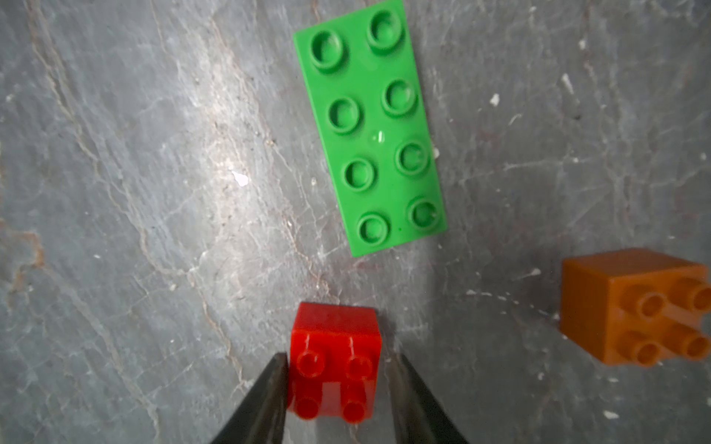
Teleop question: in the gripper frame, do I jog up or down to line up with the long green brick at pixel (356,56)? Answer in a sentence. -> To aim directly at the long green brick at pixel (356,56), the end effector must shift, in its own frame, up.
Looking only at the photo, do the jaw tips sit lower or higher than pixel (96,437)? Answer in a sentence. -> In the photo, the jaw tips appear higher than pixel (96,437).
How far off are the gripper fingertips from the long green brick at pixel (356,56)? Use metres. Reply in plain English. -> Straight-line range from the fingertips to the long green brick at pixel (356,56): 0.10 metres.
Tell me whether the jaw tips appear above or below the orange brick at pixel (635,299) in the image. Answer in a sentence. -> In the image, the jaw tips are below the orange brick at pixel (635,299).
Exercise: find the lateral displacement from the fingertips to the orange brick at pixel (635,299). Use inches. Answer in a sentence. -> The left/right gap between the gripper fingers and the orange brick at pixel (635,299) measures 4 inches to the right.
